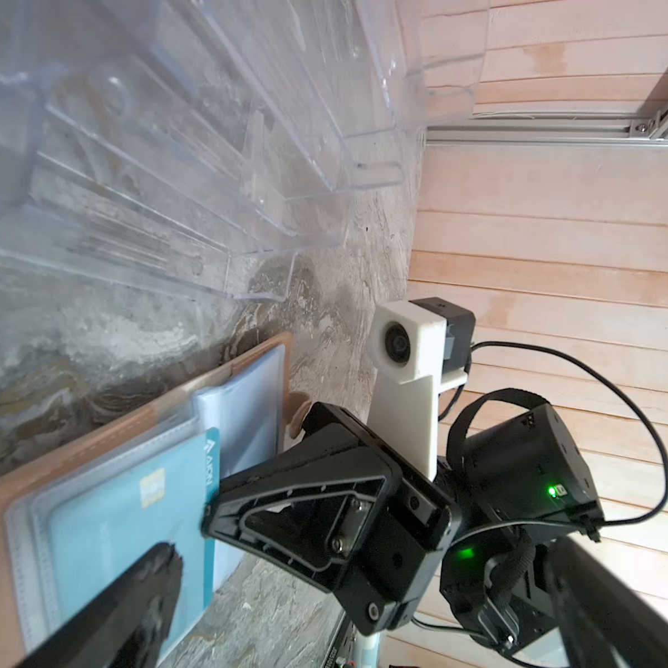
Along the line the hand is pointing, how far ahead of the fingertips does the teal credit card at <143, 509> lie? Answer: 2.4 centimeters ahead.
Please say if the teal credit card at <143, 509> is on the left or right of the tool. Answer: Pretty sure it's left.
